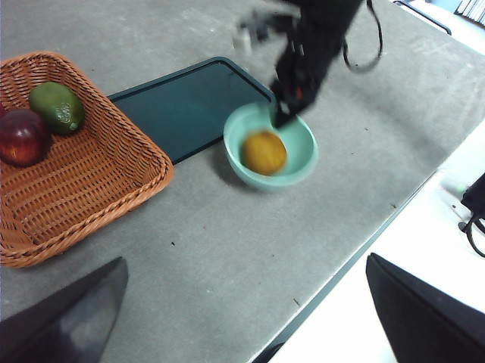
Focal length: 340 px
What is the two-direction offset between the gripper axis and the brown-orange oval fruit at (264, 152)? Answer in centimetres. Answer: 2.0 cm to the right, 5.2 cm down
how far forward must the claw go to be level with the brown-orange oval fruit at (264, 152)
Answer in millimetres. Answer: 337 mm
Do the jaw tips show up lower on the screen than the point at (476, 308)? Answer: no
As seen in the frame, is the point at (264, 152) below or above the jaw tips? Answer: above
